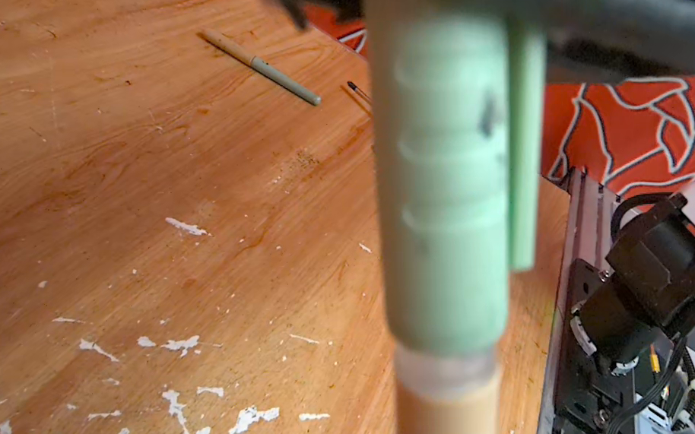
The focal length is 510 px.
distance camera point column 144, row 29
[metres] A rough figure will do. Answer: 0.54 metres
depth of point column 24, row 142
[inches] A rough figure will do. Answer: 16 inches
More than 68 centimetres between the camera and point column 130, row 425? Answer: no
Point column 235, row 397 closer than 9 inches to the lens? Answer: no
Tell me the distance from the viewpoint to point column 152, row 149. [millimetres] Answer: 434 millimetres
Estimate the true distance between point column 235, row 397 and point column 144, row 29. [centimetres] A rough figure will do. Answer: 38 centimetres
